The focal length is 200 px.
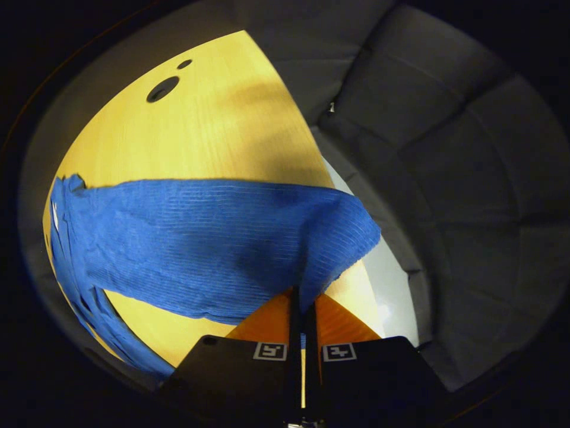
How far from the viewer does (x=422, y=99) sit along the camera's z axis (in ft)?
0.95

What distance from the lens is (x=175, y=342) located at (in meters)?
0.13

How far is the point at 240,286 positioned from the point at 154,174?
136 millimetres

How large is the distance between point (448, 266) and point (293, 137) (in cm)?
79.9

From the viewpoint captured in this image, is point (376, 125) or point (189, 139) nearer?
point (189, 139)

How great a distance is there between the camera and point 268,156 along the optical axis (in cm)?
14.2

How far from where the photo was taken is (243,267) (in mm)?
132

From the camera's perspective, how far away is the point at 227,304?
0.13 meters

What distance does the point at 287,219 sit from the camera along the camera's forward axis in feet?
0.44

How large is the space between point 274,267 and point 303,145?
0.353ft

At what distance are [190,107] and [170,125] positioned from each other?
28 mm

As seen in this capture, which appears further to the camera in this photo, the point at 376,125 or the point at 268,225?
the point at 376,125

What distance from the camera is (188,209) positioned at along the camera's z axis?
0.14 metres

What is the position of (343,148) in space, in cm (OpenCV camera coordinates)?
(25.1, -32.3, 75.7)

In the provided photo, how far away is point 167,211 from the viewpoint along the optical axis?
0.14 metres

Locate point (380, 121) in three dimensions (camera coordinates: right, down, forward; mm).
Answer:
(295, -332, 475)

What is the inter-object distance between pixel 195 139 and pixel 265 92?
8.1 centimetres

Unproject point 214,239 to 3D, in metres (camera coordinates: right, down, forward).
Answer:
(-0.053, 0.022, 0.135)

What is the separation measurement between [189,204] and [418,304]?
3.935 ft

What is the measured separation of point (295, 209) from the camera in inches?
5.26
